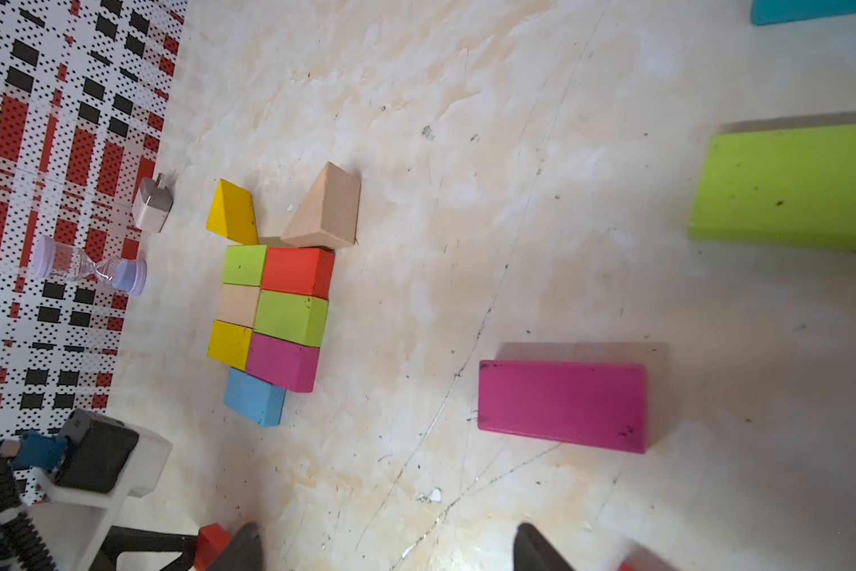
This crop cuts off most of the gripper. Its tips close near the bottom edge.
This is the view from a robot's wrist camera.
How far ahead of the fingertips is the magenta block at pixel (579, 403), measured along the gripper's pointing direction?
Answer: 0.052 metres
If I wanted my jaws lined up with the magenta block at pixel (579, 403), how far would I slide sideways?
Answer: 0.072 metres right
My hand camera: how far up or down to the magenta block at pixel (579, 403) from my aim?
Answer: 0.004 metres up
